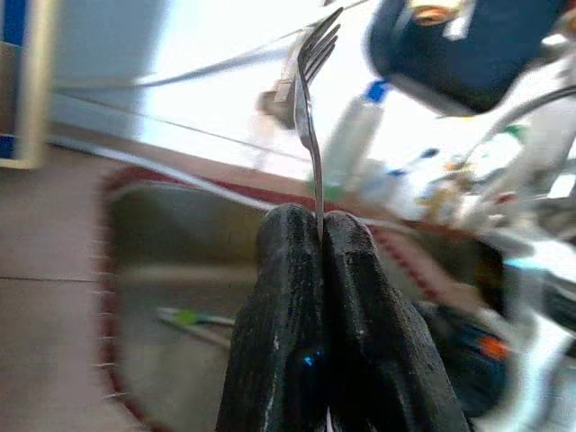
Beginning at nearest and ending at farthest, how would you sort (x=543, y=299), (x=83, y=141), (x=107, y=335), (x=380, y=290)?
(x=380, y=290) → (x=543, y=299) → (x=107, y=335) → (x=83, y=141)

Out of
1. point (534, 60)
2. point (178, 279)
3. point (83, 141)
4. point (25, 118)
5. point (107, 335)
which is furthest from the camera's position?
point (534, 60)

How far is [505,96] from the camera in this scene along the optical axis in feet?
2.03

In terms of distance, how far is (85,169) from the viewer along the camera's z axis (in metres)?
0.37

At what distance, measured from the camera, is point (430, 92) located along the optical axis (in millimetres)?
579

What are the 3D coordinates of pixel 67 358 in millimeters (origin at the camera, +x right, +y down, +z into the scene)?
(-130, 83, 207)

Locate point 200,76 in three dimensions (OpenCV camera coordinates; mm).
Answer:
(-119, -181, 466)

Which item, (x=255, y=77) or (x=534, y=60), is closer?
(x=255, y=77)

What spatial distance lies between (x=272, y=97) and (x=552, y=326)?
1.446 feet

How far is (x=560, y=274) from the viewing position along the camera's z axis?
0.17m

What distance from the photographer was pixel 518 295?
183 millimetres

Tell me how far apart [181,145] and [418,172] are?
1.404 feet

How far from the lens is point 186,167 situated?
18.81 inches

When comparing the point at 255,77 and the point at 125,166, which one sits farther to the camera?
the point at 255,77

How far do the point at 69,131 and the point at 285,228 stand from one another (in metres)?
0.42

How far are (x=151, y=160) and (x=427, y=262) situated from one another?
448 mm

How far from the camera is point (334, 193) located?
0.61 metres

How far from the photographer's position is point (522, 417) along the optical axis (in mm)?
184

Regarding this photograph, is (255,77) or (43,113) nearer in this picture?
(43,113)

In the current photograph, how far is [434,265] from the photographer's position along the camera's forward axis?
59.9 centimetres

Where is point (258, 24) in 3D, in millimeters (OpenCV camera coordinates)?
(-43, -246, 461)

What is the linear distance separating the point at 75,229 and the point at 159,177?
0.482 ft

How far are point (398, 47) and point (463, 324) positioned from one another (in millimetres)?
448
